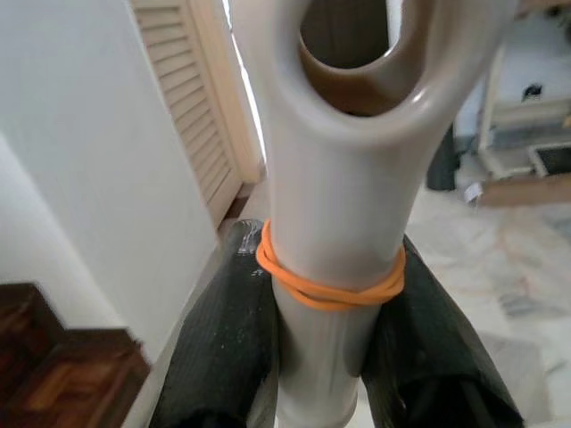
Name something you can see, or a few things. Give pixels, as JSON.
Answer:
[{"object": "orange rubber band", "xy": [328, 285]}]

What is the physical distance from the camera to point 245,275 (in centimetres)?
6.6

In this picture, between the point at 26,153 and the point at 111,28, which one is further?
the point at 111,28

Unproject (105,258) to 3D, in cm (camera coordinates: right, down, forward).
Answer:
(-41.7, 10.6, 82.8)

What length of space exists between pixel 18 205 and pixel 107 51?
0.428m

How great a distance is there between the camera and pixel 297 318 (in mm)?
62

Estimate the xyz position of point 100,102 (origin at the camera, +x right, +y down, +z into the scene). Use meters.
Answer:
(-0.443, -0.256, 0.855)

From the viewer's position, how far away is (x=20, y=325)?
845 millimetres

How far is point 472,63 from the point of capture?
0.195ft

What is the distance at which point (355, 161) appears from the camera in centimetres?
6.3

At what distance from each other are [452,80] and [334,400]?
0.232 feet

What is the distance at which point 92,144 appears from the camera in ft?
2.710

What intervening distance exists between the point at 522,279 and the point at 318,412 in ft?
3.918

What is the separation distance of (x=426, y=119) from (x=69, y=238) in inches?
33.30

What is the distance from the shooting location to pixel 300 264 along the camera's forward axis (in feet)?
0.190

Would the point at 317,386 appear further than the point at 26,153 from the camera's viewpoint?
No

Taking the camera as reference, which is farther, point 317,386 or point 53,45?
point 53,45

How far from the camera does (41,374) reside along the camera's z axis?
85.8 cm
